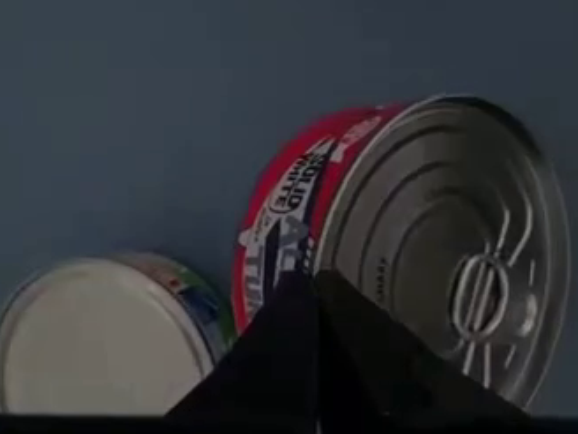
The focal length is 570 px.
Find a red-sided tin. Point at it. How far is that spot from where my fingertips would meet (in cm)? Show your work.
Where the fingertips would meet: at (309, 291), depth ≈ 10.9 cm
Red-sided tin: at (407, 196), depth ≈ 12.0 cm
Ahead = object depth − fingertip depth = 12.0 − 10.9 = 1.1 cm
Right of the fingertips ≈ 2.2 cm
Down from the fingertips ≈ -1.8 cm
Distance = √(ahead² + right² + down²) = √(1.1² + 2.2² + (-1.8)²) = 3.0 cm
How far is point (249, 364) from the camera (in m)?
0.067
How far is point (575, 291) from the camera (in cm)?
16.7
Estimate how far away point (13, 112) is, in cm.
22.9
